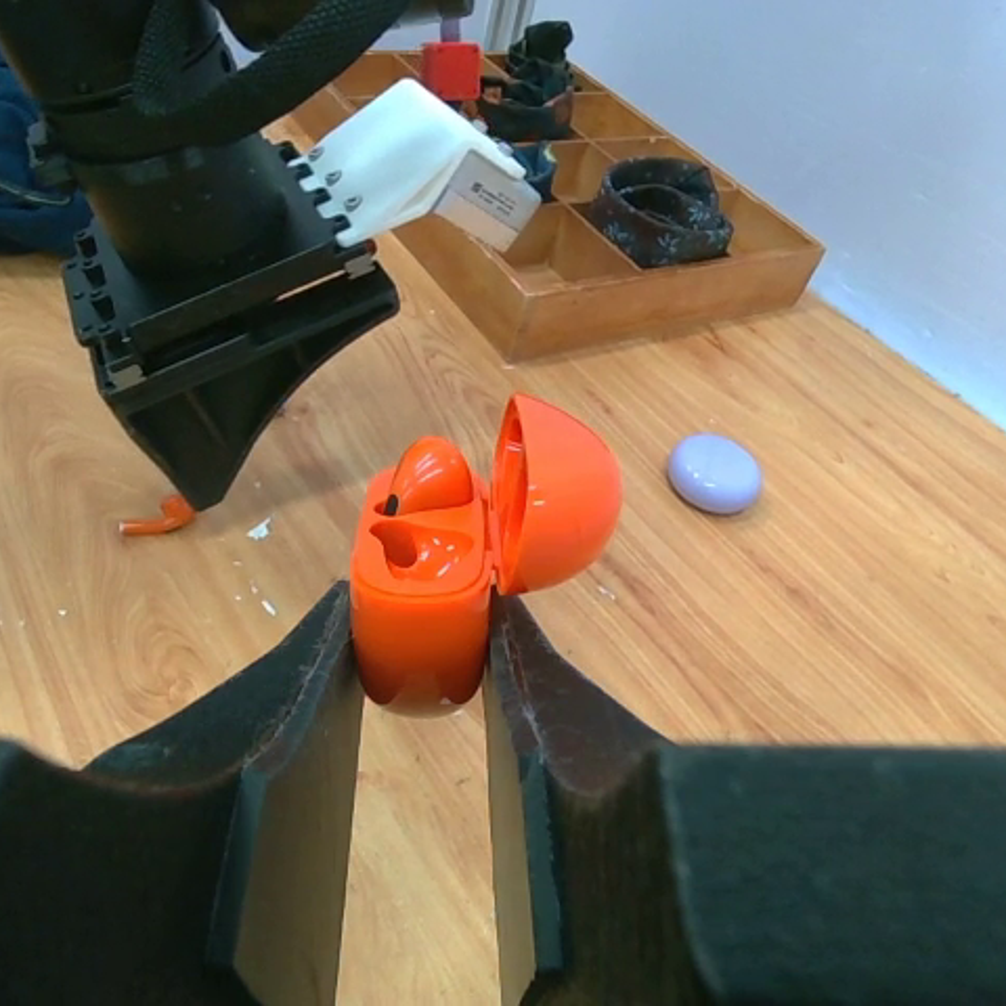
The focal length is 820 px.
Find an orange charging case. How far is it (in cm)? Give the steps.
Position in the image: (460, 535)
Edge pixels: (356, 660), (575, 419)
Size in pixels = sqrt((575 - 356)^2 + (660 - 419)^2) = 326 px
Physical size: about 4.8 cm
Depth = focal length * physical size / size in pixels = 820 * 4.8 / 326 = 12.1 cm
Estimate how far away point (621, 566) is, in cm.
39.1
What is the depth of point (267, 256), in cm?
25.1
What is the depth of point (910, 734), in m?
0.355
